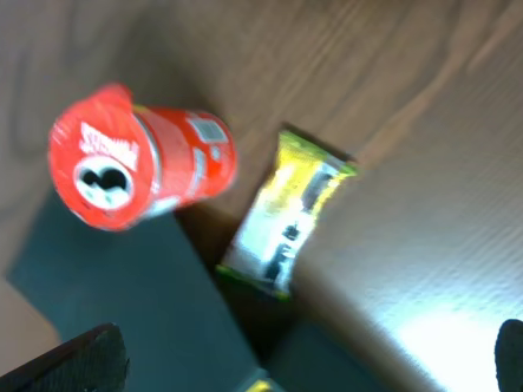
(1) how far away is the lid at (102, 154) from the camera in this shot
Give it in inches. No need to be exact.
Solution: about 8 in
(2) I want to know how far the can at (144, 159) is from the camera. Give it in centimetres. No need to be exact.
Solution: about 20 cm
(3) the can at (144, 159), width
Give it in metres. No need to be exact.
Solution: about 0.07 m
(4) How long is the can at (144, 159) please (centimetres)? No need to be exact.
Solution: about 11 cm
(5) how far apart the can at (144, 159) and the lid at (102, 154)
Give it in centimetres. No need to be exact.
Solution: about 3 cm
